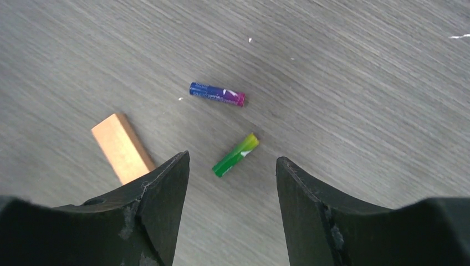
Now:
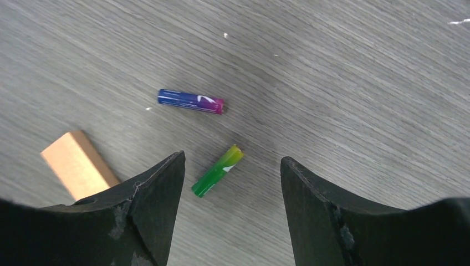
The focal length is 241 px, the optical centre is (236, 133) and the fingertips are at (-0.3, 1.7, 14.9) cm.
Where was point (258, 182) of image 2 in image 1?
[270, 168]
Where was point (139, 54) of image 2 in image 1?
[176, 53]
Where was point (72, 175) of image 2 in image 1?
[114, 150]
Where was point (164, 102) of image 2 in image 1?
[194, 93]
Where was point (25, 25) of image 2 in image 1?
[88, 25]
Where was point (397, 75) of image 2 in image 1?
[400, 81]
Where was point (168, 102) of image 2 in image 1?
[198, 93]
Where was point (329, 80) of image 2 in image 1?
[338, 82]
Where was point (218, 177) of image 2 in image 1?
[235, 161]
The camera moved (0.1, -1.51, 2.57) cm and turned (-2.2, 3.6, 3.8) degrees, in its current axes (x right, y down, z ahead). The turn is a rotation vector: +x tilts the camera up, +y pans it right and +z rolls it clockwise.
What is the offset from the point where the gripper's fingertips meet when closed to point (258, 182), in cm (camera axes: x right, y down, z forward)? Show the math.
Match in image 1: (270, 168)
Lens distortion: small
Without the rotation = (270, 168) rotated by (2.2, -3.6, -3.8) degrees = (256, 157)
Parallax in y = 157 - 182 = -25 px
Pixels from centre = 157 - 133 = 24 px
Depth = (focal length × move down - pixels from centre × move ahead) / parallax = (241 × (-1.51) - 24 × 2.57) / (-25) = (-363.91 - 61.68) / (-25) = -425.59 / (-25) = 17.0 cm
Right of the camera = (x - centre x) × depth / focal length = (258 - 236) × 17.0 / 241 = 1.6 cm
Down from the camera = (y - centre y) × depth / focal length = (182 - 133) × 17.0 / 241 = 3.5 cm
From the fingertips = (right, down, depth) - fingertips = (1.6, 3.5, 17.0) - (-0.3, 1.7, 14.9) = (1.9, 1.8, 2.1) cm
Between the fingers? no
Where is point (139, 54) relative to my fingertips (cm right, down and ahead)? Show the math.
Match in image 1: (176, 53)
Lens distortion: small
Without the rotation = (176, 53) rotated by (2.2, -3.6, -3.8) degrees = (153, 46)
Parallax in x = 153 - 139 = 14 px
Pixels from centre = 153 - 236 = -83 px
Depth = (focal length × move right - pixels from centre × move ahead) / parallax = (241 × 0.1 - (-83) × 2.57) / 14 = (24.1 - (-213.31)) / 14 = 237.41 / 14 = 17.0 cm
Right of the camera = (x - centre x) × depth / focal length = (139 - 236) × 17.0 / 241 = -6.8 cm
Down from the camera = (y - centre y) × depth / focal length = (54 - 133) × 17.0 / 241 = -5.6 cm
From the fingertips = (right, down, depth) - fingertips = (-6.8, -5.6, 17.0) - (-0.3, 1.7, 14.9) = (-6.5, -7.3, 2.1) cm
Between the fingers? no
